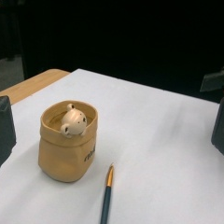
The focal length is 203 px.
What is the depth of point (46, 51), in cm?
124.3
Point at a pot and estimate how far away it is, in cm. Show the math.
Pixel: (67, 142)
Opposite edges: (40, 139), (95, 142)
Span in pixels = sqrt((95 - 40)**2 + (142 - 139)**2) = 55 px
Real span ~ 6.8 cm
Distance = focal length * real span / span in pixels = 203 * 6.8 / 55 = 25.1 cm
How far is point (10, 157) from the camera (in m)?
0.295
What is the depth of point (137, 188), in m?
0.262
